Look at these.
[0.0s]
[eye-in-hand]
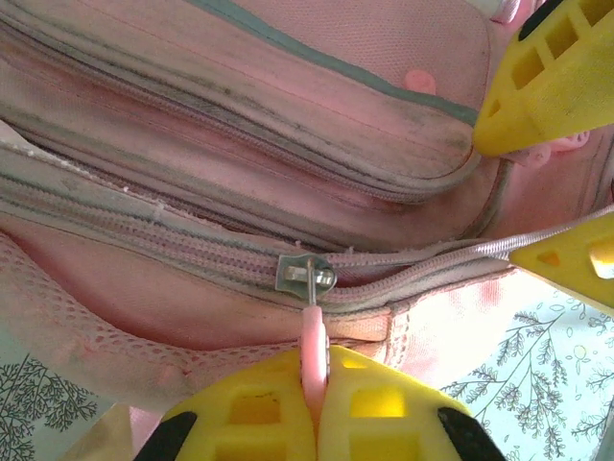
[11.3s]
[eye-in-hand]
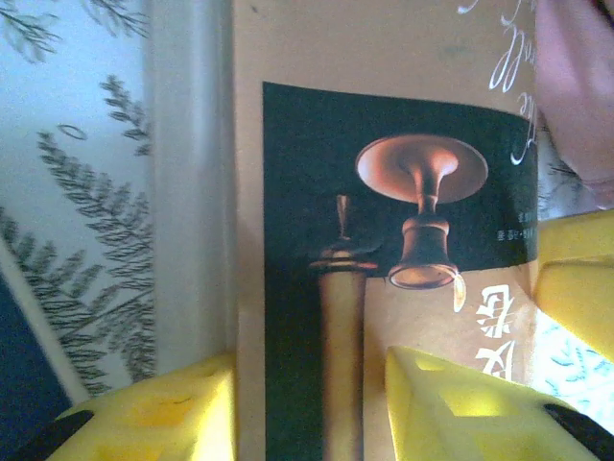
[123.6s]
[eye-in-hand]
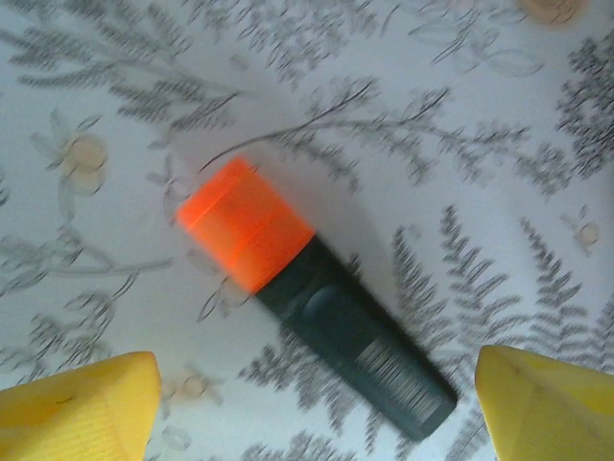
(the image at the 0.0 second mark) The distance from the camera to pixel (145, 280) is 10.3 cm.
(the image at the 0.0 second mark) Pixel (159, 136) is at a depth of 13.1 cm.
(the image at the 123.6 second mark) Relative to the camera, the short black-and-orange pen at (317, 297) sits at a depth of 10.9 cm.
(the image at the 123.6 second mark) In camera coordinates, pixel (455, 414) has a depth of 13.1 cm.
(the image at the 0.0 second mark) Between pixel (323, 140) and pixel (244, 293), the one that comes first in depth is pixel (244, 293).
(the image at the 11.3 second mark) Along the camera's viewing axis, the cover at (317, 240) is 8.8 cm out.
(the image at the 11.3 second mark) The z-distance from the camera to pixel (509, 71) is 10.5 cm.
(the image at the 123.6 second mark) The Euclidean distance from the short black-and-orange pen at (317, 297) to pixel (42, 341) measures 8.5 cm.
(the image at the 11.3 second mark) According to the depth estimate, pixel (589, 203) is 20.7 cm from the camera.
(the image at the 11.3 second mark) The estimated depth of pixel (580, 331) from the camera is 10.3 cm.
